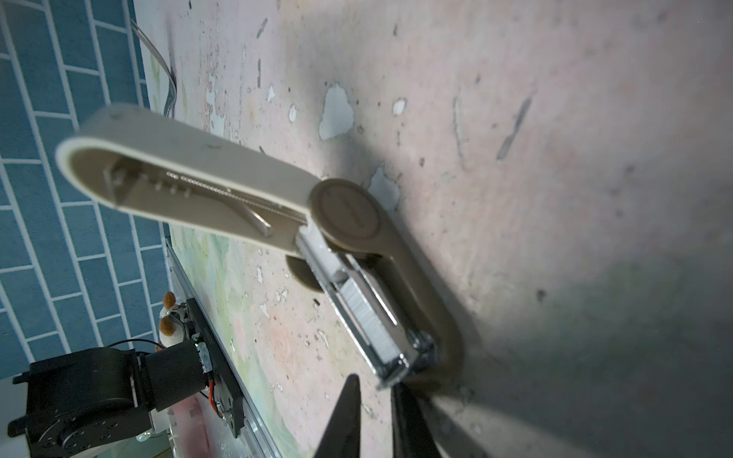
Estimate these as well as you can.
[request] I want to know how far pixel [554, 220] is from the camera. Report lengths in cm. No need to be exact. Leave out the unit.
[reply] 5
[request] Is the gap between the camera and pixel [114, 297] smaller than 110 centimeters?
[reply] yes
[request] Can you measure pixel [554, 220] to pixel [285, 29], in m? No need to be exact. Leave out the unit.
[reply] 0.12
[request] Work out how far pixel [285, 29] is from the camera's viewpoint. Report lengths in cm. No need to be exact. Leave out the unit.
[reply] 11
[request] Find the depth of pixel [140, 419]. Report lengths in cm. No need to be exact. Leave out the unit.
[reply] 26
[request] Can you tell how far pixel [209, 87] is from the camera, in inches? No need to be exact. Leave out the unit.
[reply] 8
